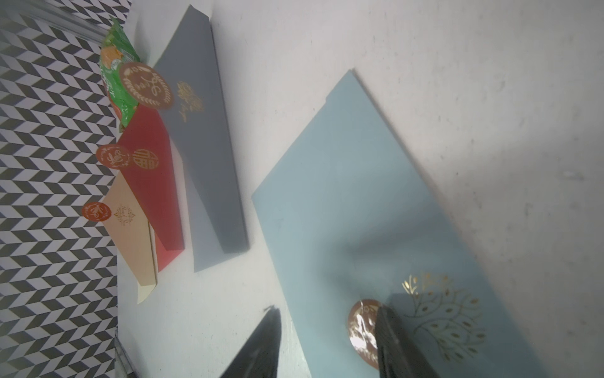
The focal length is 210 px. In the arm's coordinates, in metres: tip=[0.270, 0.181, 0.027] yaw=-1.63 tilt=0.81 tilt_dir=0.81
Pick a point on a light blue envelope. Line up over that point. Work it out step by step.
Light blue envelope: at (361, 238)
Going straight down, the gripper lands at: (339, 303)
Error right in the picture ≈ 0.012 m
Error up in the picture ≈ 0.032 m
Picture right, in the arm's axes = (cos(yaw), sin(yaw)) = (cos(-1.63), sin(-1.63)) = (-0.059, -0.998)
Picture up, in the arm's axes = (-sin(yaw), cos(yaw)) = (0.998, -0.059)
Move = error right × picture right + error up × picture up = 0.012 × (-0.059, -0.998) + 0.032 × (0.998, -0.059) = (0.031, -0.014) m
New position = tip + move = (0.270, 0.181) + (0.031, -0.014) = (0.301, 0.167) m
Distance to move = √(0.031² + (-0.014)²) = 0.034 m
Lined up already (within 0.02 m)? 0.034 ≥ 0.02, so no
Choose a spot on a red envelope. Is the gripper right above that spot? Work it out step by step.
Red envelope: at (148, 174)
Going straight down, the gripper lands at: (339, 303)
Error right in the picture ≈ -0.250 m
Error up in the picture ≈ 0.078 m
Picture right, in the arm's axes = (cos(yaw), sin(yaw)) = (cos(-1.63), sin(-1.63)) = (-0.059, -0.998)
Picture up, in the arm's axes = (-sin(yaw), cos(yaw)) = (0.998, -0.059)
Move = error right × picture right + error up × picture up = -0.250 × (-0.059, -0.998) + 0.078 × (0.998, -0.059) = (0.093, 0.245) m
New position = tip + move = (0.270, 0.181) + (0.093, 0.245) = (0.363, 0.426) m
Distance to move = √(0.093² + 0.245²) = 0.262 m
Lined up (within 0.02 m)? 0.262 ≥ 0.02, so no
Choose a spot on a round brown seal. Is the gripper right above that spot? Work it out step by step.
Round brown seal: at (145, 84)
Going straight down, the gripper lands at: (339, 303)
Error right in the picture ≈ -0.117 m
Error up in the picture ≈ 0.121 m
Picture right, in the arm's axes = (cos(yaw), sin(yaw)) = (cos(-1.63), sin(-1.63)) = (-0.059, -0.998)
Picture up, in the arm's axes = (-sin(yaw), cos(yaw)) = (0.998, -0.059)
Move = error right × picture right + error up × picture up = -0.117 × (-0.059, -0.998) + 0.121 × (0.998, -0.059) = (0.128, 0.110) m
New position = tip + move = (0.270, 0.181) + (0.128, 0.110) = (0.398, 0.291) m
Distance to move = √(0.128² + 0.110²) = 0.169 m
Lined up (within 0.02 m)? 0.169 ≥ 0.02, so no
